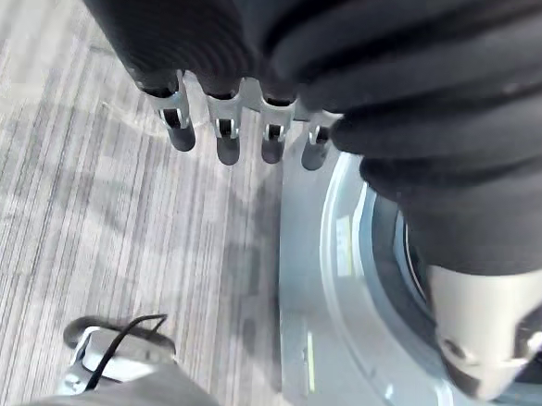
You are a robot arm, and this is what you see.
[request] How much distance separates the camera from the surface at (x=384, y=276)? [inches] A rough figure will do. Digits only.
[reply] 16
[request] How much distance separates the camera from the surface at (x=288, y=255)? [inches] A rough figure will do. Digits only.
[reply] 26
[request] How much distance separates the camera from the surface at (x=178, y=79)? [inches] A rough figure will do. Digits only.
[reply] 4
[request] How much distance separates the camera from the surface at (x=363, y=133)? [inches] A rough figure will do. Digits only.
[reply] 2
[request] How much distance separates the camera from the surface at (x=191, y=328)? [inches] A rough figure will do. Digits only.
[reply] 22
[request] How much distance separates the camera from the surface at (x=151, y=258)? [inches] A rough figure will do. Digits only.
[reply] 23
